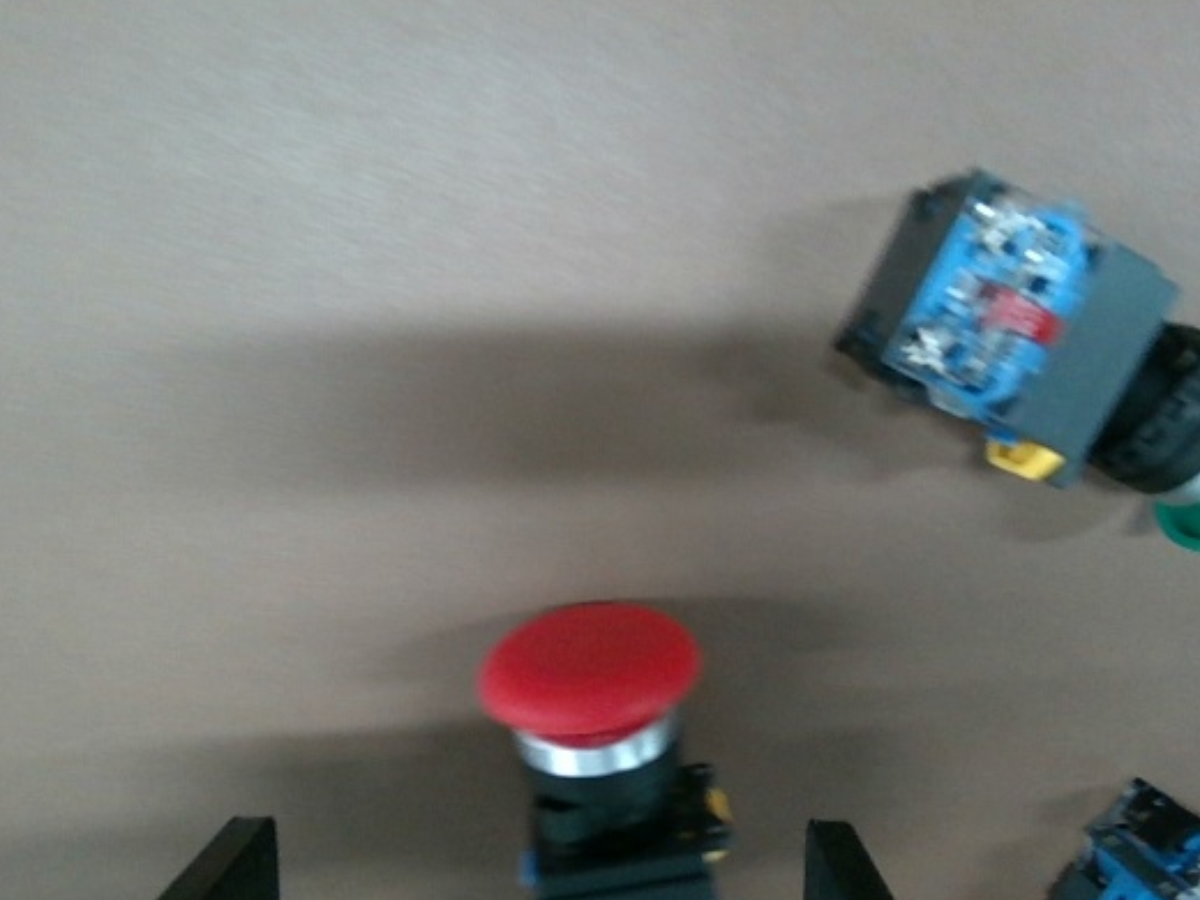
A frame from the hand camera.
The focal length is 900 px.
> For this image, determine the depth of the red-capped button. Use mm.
~152 millimeters
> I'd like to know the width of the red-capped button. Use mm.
~38 millimeters
